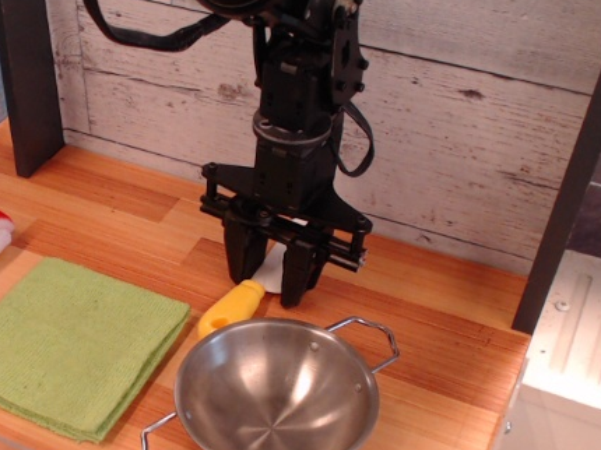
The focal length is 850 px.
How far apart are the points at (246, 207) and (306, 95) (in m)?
0.09
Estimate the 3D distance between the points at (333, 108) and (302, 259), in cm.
8.5
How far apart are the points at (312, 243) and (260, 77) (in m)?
0.09
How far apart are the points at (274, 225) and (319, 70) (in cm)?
9.8
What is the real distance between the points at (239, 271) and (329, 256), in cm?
5.9
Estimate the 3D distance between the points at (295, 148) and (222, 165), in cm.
7.1
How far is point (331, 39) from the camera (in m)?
0.38
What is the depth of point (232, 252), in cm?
48.9
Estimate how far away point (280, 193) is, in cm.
44.8
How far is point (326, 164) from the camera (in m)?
0.46
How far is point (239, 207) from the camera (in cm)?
47.7
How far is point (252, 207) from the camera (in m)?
0.48
